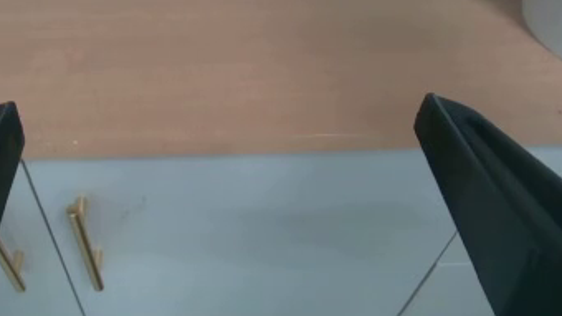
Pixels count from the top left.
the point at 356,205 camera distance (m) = 0.51
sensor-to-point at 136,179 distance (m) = 0.43
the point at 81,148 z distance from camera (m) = 0.37
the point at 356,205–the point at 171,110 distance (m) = 0.20
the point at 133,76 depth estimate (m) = 0.43
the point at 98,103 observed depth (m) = 0.40
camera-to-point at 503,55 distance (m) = 0.51
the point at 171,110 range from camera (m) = 0.41
